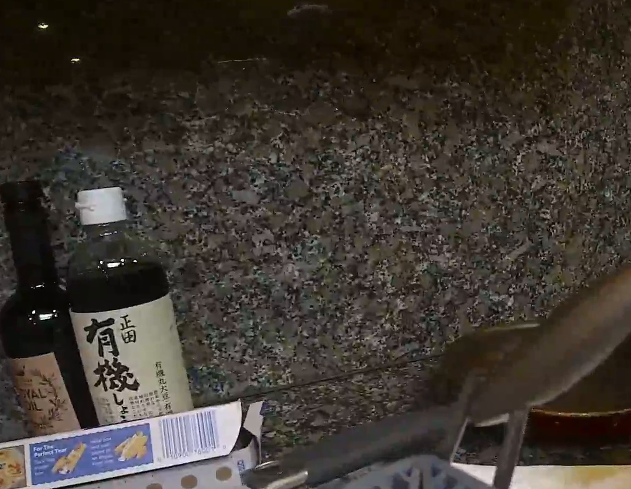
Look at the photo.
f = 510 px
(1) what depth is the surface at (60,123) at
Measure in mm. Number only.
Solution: 430
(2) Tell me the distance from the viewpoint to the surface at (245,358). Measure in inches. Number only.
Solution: 19.1
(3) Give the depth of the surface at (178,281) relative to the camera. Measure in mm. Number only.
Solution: 465
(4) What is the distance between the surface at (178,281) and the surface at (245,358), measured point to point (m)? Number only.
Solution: 0.094
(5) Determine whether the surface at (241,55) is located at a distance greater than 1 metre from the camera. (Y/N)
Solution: N.
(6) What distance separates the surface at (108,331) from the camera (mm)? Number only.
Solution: 344
